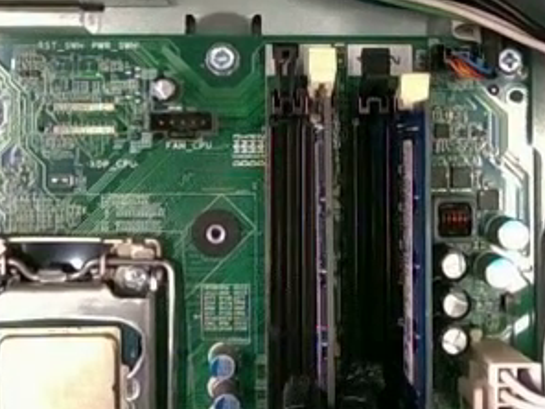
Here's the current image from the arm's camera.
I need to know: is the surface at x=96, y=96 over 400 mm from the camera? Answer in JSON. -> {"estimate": false}
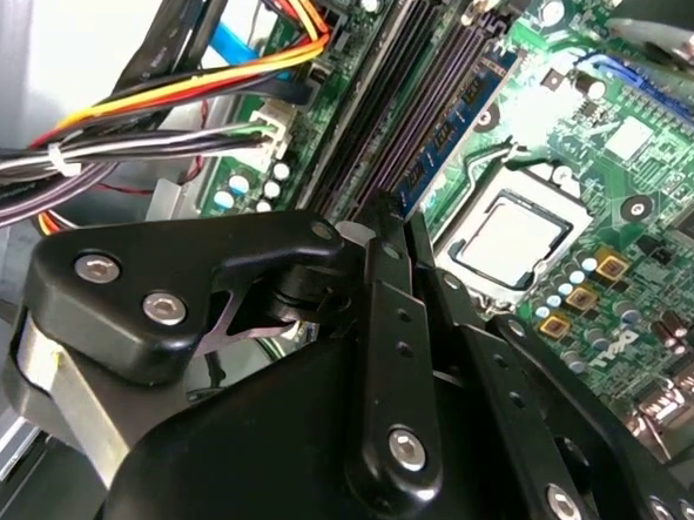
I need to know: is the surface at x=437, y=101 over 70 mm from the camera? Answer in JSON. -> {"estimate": true}
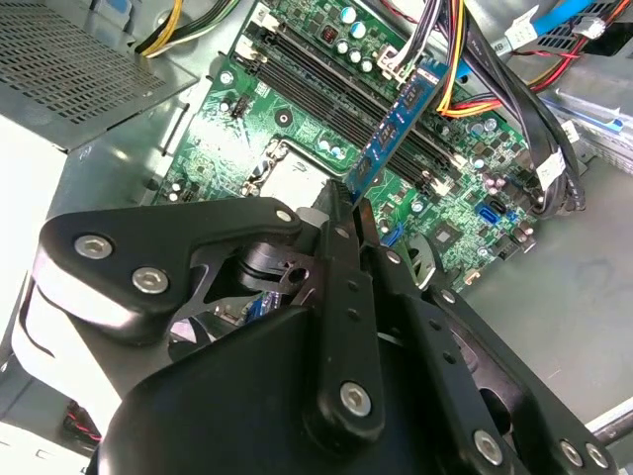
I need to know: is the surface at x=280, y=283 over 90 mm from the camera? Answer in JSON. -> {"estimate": true}
